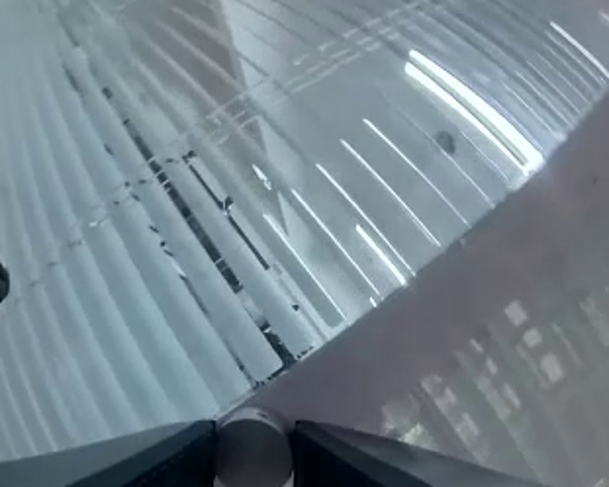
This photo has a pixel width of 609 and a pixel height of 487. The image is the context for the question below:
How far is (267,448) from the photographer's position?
0.089 metres

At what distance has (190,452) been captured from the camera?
2.74 inches

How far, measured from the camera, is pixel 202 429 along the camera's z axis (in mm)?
81

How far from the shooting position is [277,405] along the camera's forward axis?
0.363ft

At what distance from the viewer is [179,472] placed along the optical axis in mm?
63

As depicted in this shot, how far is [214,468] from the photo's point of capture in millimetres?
84

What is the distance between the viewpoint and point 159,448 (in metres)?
0.062

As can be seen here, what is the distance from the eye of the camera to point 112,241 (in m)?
0.167

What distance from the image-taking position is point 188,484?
2.66 inches
